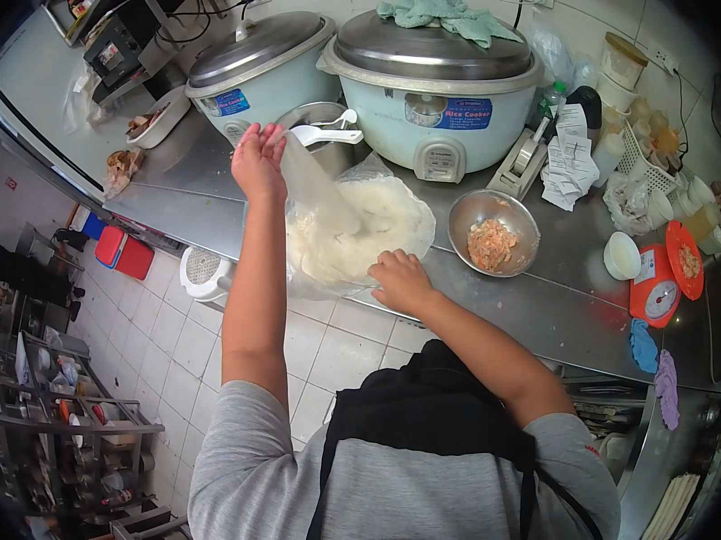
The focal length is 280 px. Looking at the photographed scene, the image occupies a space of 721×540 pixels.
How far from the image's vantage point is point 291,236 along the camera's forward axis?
0.559m

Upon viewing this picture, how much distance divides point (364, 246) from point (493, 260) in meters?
0.247

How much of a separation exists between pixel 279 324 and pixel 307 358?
1036 mm

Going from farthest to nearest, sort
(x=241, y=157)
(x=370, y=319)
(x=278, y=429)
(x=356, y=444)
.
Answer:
(x=370, y=319) > (x=241, y=157) > (x=278, y=429) > (x=356, y=444)

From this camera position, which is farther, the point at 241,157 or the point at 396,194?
the point at 396,194

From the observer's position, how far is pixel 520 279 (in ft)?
1.512

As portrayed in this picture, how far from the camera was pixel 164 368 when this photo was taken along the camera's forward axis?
140.3 cm

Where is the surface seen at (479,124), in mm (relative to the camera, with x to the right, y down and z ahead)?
(201, -247, 391)

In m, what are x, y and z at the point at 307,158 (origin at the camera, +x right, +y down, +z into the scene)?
(-0.083, -0.173, 0.400)

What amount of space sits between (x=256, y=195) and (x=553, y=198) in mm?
597

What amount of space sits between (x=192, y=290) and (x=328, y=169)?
84.7cm

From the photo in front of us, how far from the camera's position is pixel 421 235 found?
500 millimetres

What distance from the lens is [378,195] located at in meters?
0.571

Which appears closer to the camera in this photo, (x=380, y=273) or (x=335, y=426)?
(x=335, y=426)

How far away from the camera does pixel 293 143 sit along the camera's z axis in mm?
366

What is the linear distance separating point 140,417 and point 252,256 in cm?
200.9

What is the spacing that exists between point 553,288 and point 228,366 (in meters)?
0.557

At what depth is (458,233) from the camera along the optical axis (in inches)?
18.81

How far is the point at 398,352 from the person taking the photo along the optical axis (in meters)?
1.242

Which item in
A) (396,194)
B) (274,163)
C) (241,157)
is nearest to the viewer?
(241,157)

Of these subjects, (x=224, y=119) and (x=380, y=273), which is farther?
(x=224, y=119)

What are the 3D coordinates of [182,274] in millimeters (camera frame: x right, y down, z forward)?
(-804, 21, 1069)

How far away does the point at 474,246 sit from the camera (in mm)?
485
